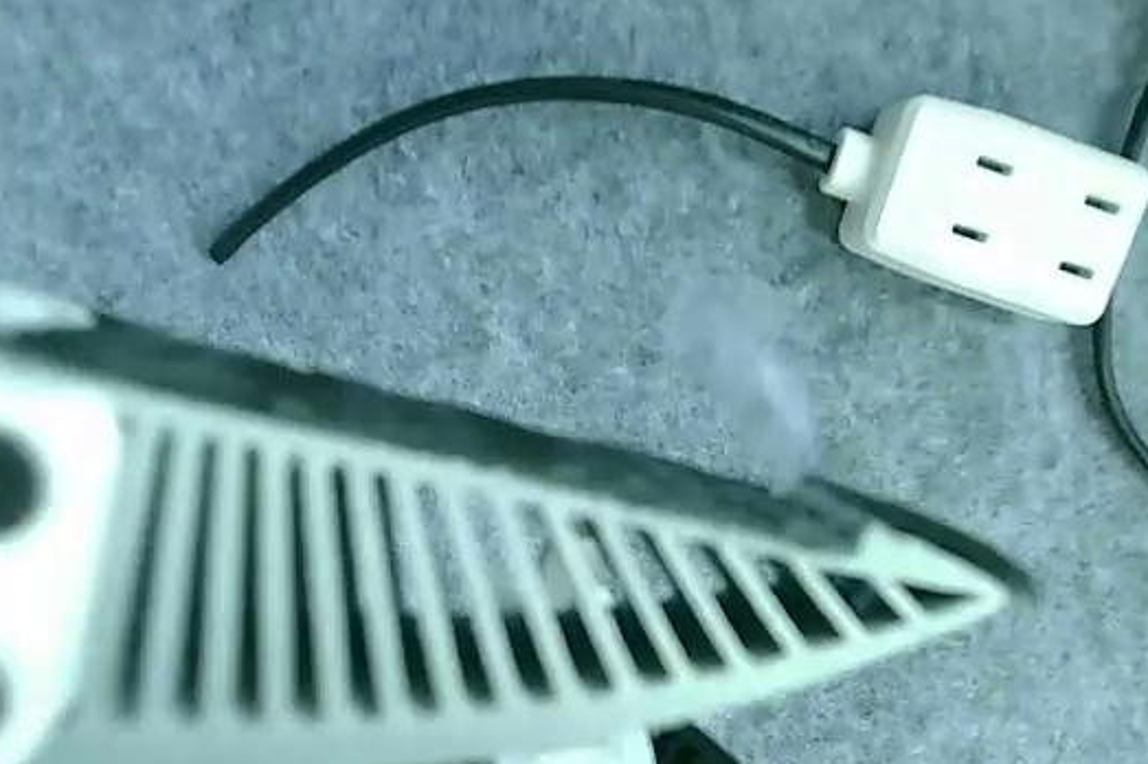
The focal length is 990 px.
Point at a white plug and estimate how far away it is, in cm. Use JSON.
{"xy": [973, 200], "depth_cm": 17.7}
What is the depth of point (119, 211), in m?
0.192
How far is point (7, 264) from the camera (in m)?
0.194
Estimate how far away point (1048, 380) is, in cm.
21.1
